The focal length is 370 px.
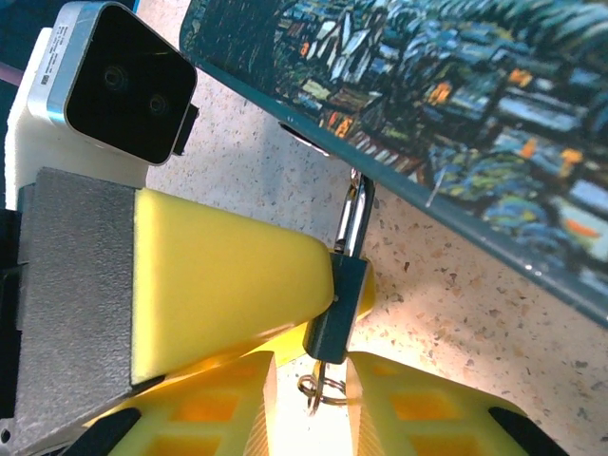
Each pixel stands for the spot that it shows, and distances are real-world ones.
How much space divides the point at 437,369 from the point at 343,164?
0.302ft

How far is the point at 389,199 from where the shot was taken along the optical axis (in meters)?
0.146

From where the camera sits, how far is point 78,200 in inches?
2.85

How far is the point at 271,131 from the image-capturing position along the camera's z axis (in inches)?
8.48

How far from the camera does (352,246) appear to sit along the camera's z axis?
99 mm

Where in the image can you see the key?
(321, 372)

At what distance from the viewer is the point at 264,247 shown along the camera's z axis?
0.071m

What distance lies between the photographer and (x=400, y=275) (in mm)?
135

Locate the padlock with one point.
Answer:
(337, 304)

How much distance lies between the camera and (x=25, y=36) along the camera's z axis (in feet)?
1.708

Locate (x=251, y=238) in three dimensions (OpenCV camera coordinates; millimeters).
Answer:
(-10, 1, 71)

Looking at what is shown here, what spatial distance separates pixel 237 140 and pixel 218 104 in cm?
5.0

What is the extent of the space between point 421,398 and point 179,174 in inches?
10.69

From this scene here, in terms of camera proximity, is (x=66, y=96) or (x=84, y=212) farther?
(x=66, y=96)

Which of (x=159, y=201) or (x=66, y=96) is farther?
(x=66, y=96)

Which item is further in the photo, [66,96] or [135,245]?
[66,96]

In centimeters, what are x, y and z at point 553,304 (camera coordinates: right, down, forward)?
(6.7, 2.0, 9.9)

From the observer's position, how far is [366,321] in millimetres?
142
